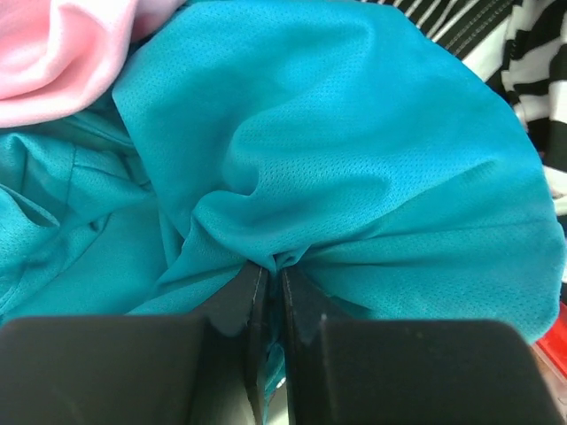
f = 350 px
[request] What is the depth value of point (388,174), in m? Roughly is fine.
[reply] About 0.11 m from the camera.
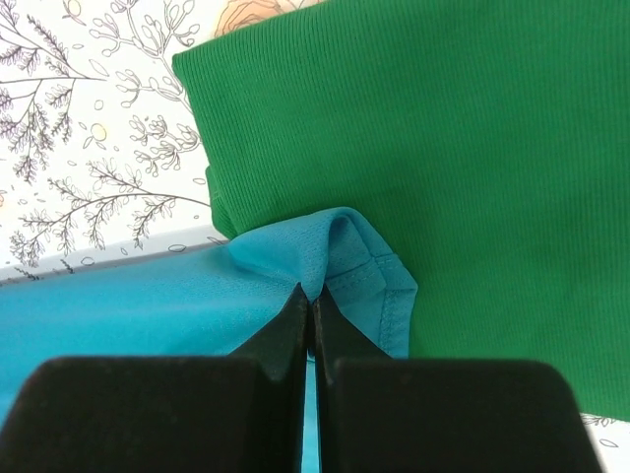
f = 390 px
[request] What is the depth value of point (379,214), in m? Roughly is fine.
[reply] About 0.15 m from the camera.
